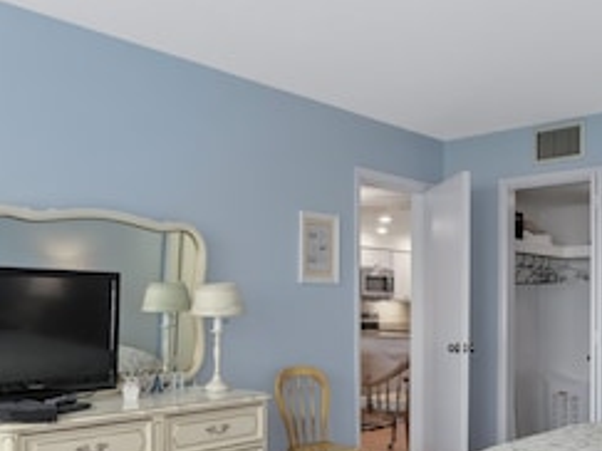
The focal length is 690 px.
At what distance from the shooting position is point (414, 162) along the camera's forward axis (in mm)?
5187

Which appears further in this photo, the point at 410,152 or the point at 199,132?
the point at 410,152

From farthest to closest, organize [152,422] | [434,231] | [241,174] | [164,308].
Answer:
[434,231]
[241,174]
[164,308]
[152,422]

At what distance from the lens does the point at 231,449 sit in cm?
302

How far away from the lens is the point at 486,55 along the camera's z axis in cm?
370

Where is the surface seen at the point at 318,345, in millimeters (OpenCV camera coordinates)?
(102, 762, 4246)

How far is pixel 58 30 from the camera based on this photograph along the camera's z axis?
3.18 m

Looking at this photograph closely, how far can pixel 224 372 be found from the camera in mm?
3677

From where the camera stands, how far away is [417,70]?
389 cm

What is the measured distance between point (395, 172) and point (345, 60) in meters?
1.41

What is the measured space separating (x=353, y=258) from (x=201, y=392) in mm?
1617

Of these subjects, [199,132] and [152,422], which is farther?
[199,132]

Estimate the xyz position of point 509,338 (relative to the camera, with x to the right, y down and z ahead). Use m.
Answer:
(1.49, 0.84, 5.00)

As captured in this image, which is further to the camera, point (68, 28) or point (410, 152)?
point (410, 152)

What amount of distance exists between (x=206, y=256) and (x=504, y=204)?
2.44m

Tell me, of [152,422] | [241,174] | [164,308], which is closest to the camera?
[152,422]

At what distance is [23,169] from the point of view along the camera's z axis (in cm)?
298

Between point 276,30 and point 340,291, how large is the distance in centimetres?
174

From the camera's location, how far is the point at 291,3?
10.1ft

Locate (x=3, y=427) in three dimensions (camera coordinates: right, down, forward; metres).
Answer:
(-1.04, 0.71, 2.31)

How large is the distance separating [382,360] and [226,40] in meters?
4.23

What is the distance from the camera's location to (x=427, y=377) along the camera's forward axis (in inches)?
194

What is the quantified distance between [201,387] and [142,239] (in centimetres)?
82
